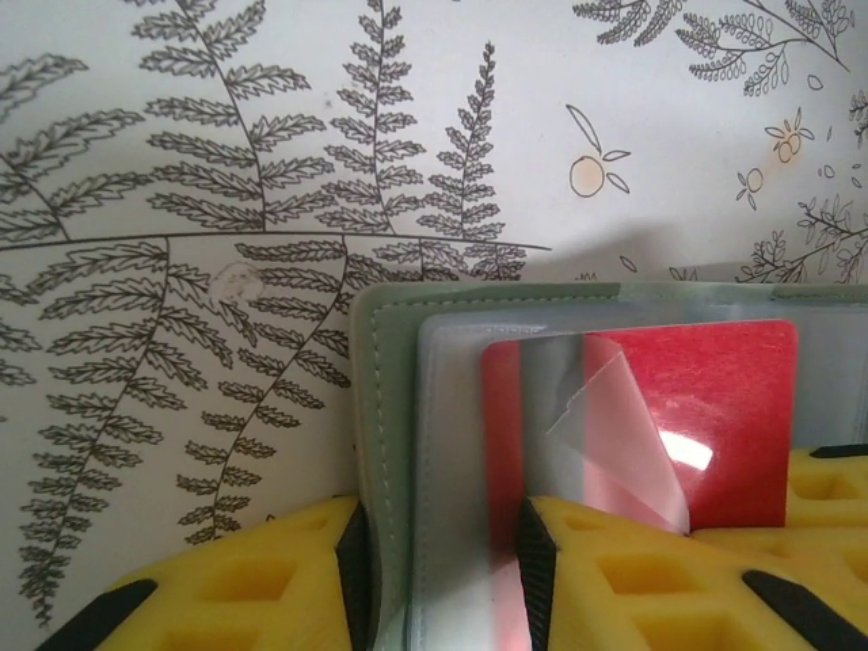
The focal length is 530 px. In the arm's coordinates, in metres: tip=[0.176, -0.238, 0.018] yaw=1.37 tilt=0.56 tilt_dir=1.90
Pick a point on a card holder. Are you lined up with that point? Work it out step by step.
Card holder: at (387, 408)
Where the gripper would land: (448, 519)
Gap right in the picture ~ -0.010 m
Gap up in the picture ~ 0.021 m
Picture right, in the arm's axes = (cos(yaw), sin(yaw)) = (cos(1.37), sin(1.37)) = (0.199, 0.980)
Picture up, in the arm's axes = (-sin(yaw), cos(yaw)) = (-0.980, 0.199)
Move = gap right * picture right + gap up * picture up = -0.010 * (0.199, 0.980) + 0.021 * (-0.980, 0.199) = (-0.023, -0.006) m
New position = tip + move = (0.176, -0.238) + (-0.023, -0.006) = (0.153, -0.244) m
Length of the move = sqrt((-0.023)**2 + (-0.006)**2) = 0.024 m
Lined up (within 0.02 m)? 0.024 >= 0.02, so no
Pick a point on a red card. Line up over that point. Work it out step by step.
Red card: at (705, 408)
Where the gripper would land: (448, 519)
Gap right in the picture ~ 0.040 m
Gap up in the picture ~ 0.019 m
Picture right, in the arm's axes = (cos(yaw), sin(yaw)) = (cos(1.37), sin(1.37)) = (0.199, 0.980)
Picture up, in the arm's axes = (-sin(yaw), cos(yaw)) = (-0.980, 0.199)
Move = gap right * picture right + gap up * picture up = 0.040 * (0.199, 0.980) + 0.019 * (-0.980, 0.199) = (-0.011, 0.043) m
New position = tip + move = (0.176, -0.238) + (-0.011, 0.043) = (0.165, -0.195) m
Length of the move = sqrt((-0.011)**2 + 0.043**2) = 0.044 m
Lined up already (within 0.02 m)? 0.044 >= 0.02, so no
